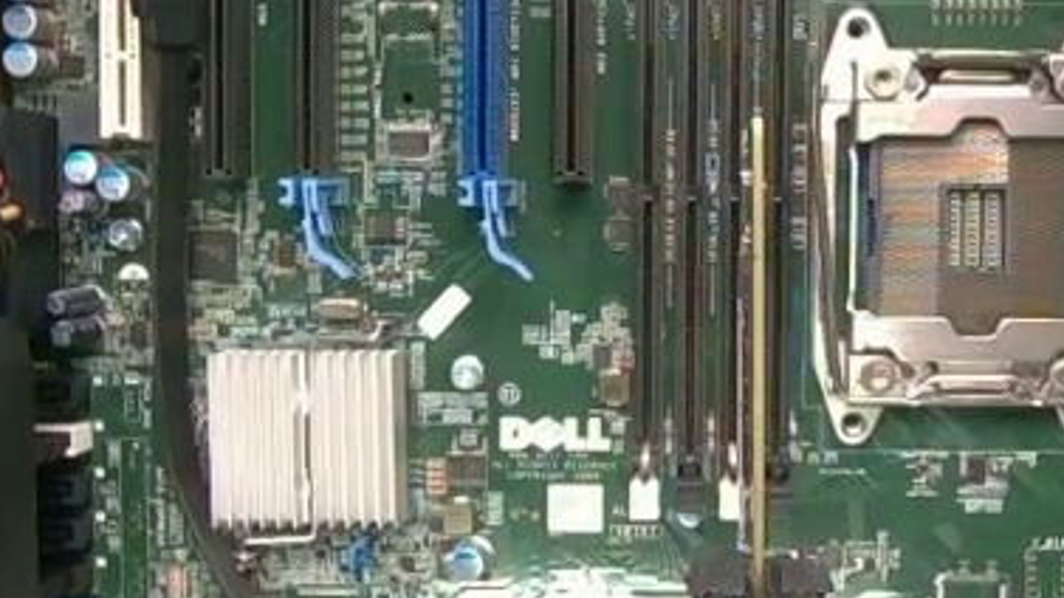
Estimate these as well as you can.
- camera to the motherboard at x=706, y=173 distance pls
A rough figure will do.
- Estimated at 0.26 m.
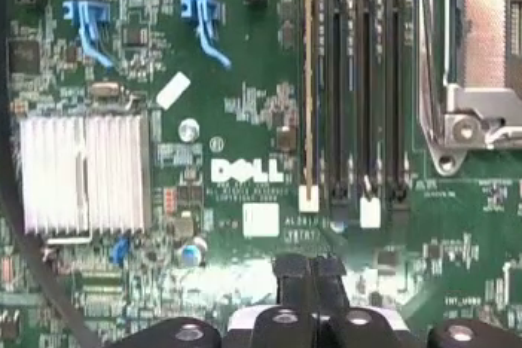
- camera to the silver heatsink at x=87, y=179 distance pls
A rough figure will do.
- Estimated at 0.21 m.
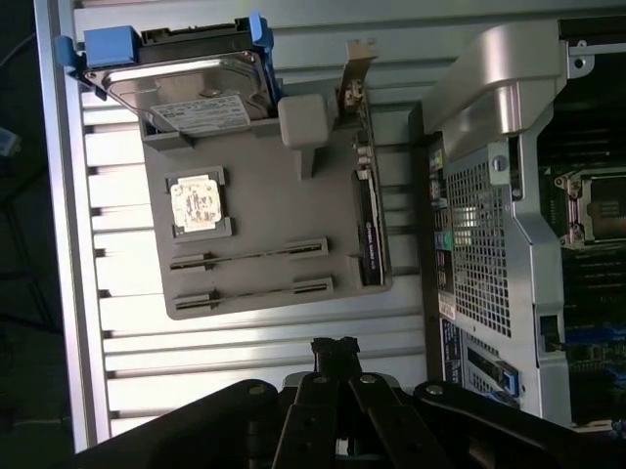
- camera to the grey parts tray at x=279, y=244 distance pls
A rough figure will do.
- Estimated at 0.36 m.
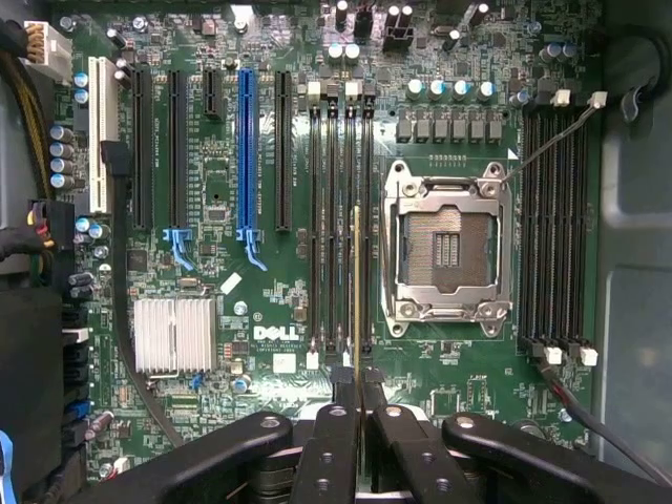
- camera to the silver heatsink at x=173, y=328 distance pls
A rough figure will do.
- Estimated at 0.24 m.
